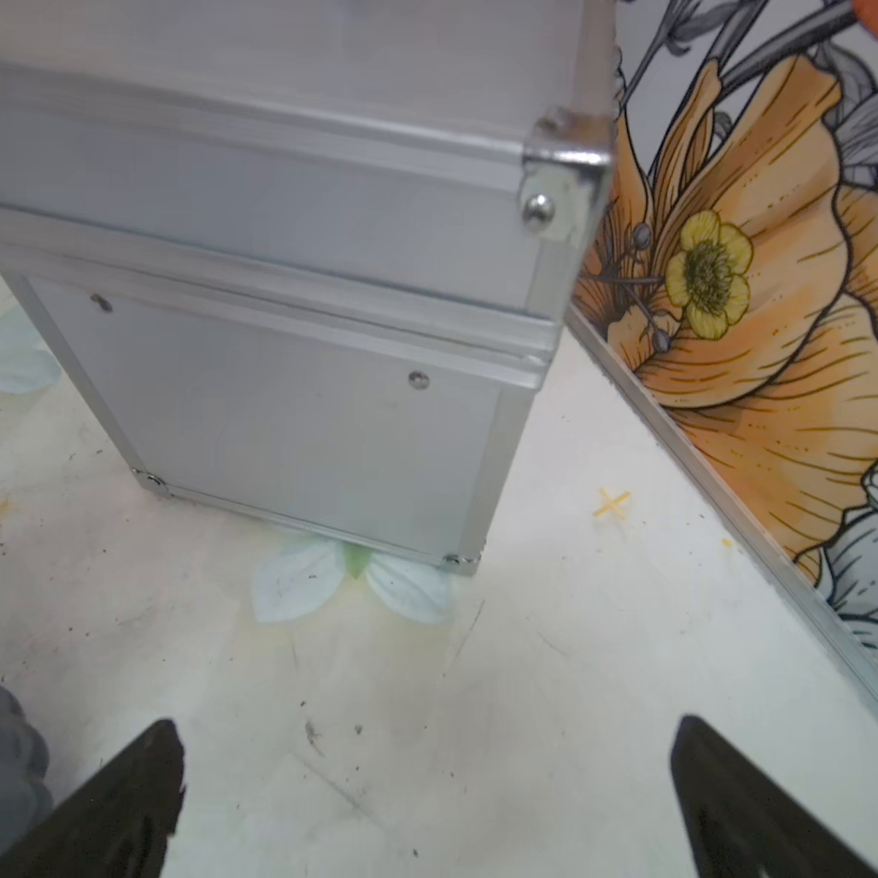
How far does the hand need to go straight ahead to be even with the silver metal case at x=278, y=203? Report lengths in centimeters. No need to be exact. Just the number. 5
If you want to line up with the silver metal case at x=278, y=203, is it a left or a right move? left
